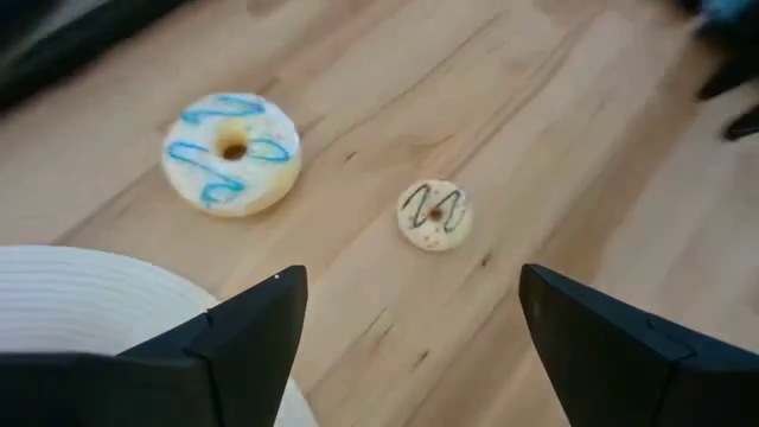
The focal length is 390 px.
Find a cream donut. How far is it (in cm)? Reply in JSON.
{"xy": [230, 159], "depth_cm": 24.1}
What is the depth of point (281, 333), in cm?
8.6
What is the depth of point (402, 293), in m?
0.245
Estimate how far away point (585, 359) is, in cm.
7.9
